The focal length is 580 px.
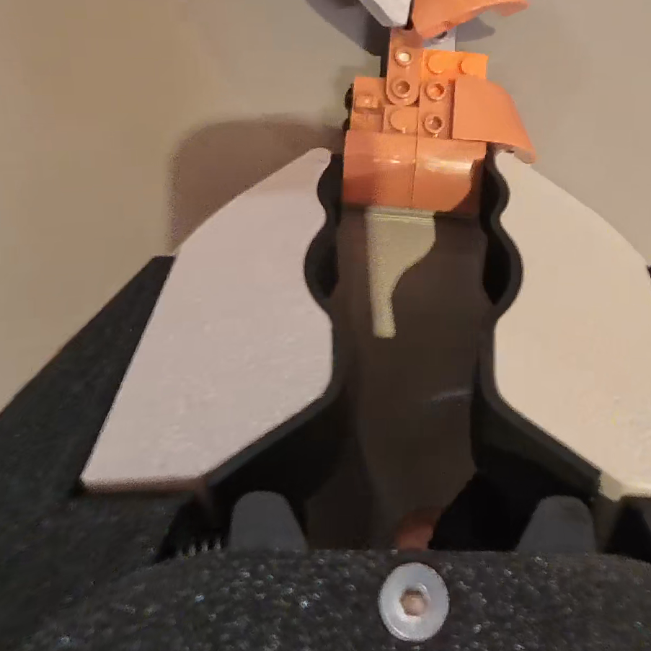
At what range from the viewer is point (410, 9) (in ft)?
0.365

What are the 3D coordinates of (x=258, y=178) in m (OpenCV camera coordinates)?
(-0.017, -0.038, 0.145)

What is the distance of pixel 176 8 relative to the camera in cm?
14.5

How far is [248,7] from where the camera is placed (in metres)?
0.143

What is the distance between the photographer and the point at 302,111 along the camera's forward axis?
0.143m

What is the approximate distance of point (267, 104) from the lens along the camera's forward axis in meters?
0.144

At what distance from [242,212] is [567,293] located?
0.058 metres

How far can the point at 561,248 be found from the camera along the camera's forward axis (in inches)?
3.65

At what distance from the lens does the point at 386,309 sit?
0.471 feet

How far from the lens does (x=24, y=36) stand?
14.9 cm

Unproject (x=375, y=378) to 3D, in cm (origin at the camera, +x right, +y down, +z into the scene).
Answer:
(1.3, 1.1, 14.5)

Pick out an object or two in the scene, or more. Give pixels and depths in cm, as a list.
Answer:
- orange sub-assembly (419, 117): 12.7 cm

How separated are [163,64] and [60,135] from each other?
0.100 feet
